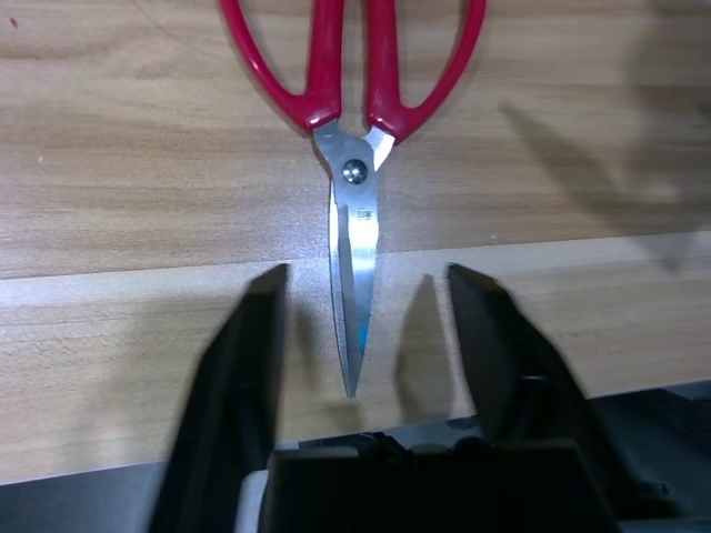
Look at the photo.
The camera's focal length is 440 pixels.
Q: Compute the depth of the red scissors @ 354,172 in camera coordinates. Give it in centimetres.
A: The camera is 13.1 cm from the red scissors @ 354,172.
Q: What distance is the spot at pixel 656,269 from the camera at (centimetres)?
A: 15.1 cm from the camera.
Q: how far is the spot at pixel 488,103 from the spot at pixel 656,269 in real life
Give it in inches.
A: It's about 3.3 in.
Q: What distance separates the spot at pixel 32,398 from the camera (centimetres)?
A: It's roughly 11.5 cm from the lens.
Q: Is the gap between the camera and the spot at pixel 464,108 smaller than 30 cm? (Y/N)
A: Y
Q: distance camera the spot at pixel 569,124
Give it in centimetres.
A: Roughly 15.0 cm from the viewpoint.
